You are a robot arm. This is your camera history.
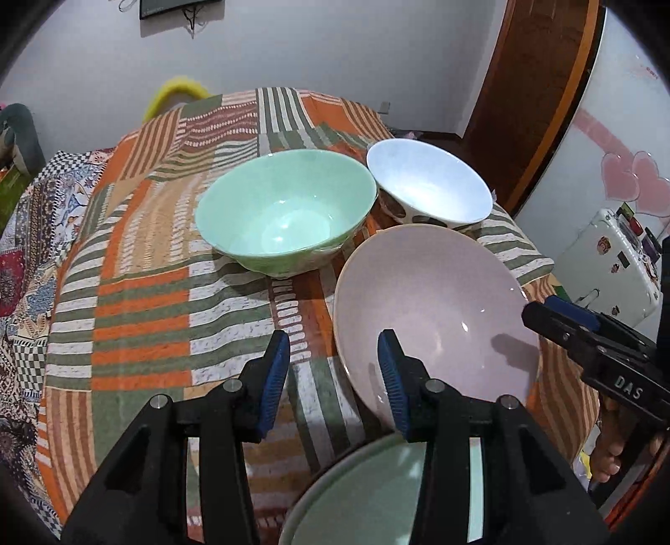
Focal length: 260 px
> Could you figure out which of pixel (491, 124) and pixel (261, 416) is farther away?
pixel (491, 124)
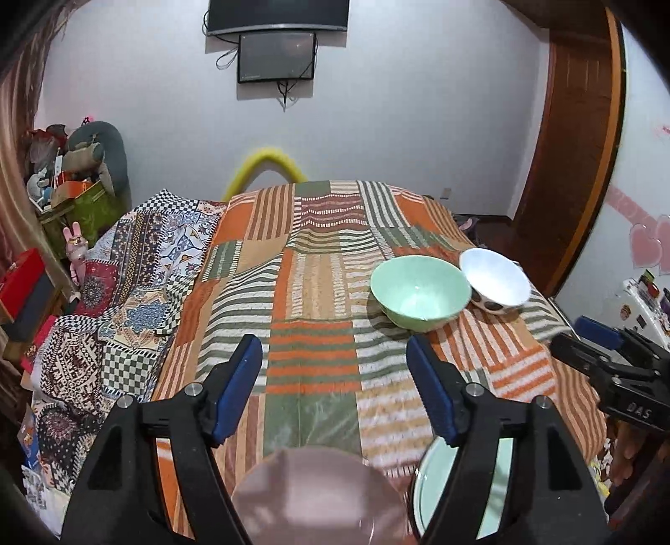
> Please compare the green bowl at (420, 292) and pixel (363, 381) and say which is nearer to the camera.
pixel (363, 381)
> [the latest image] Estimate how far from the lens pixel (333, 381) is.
0.296 metres
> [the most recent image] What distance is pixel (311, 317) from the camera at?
0.371 metres
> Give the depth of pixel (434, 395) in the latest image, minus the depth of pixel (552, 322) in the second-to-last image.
-0.036 metres
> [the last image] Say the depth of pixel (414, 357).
0.100 metres
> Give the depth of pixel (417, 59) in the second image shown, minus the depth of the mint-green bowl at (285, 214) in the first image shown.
0.864 metres
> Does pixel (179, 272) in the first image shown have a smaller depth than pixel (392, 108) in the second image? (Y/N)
Y
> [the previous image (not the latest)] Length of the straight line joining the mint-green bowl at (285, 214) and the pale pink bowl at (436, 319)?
0.164 metres
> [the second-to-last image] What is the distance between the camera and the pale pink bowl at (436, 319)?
0.194 metres
